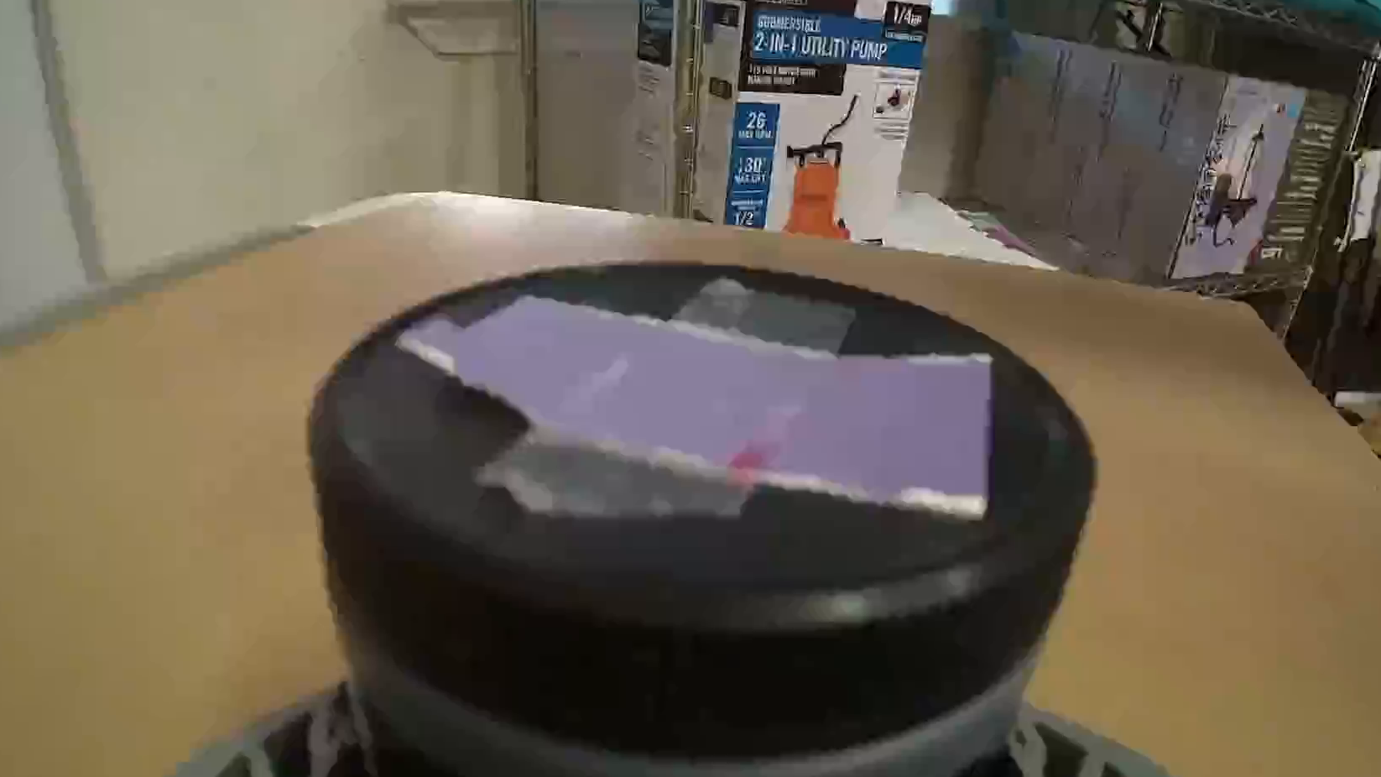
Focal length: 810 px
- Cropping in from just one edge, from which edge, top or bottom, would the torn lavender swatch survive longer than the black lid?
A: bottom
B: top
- A: bottom
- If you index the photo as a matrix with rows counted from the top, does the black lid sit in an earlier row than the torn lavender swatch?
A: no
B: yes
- A: no
